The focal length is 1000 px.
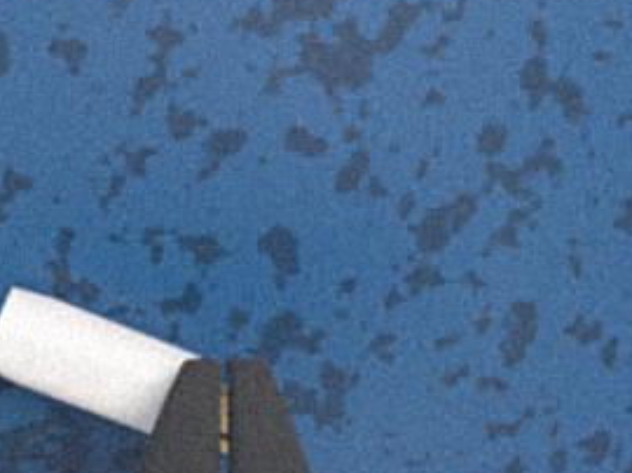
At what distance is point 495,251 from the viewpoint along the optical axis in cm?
15.3

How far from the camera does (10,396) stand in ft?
0.48

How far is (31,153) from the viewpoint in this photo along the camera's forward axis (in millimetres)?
137

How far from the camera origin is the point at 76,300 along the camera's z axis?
0.472 feet

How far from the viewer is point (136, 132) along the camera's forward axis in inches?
5.45

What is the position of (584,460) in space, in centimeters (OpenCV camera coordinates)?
(4.4, 3.7, 16.7)

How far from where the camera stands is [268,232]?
0.479 feet

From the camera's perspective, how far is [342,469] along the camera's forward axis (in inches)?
6.30

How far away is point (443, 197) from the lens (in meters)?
0.15

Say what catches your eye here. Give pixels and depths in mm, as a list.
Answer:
- plug (85,359): 135 mm
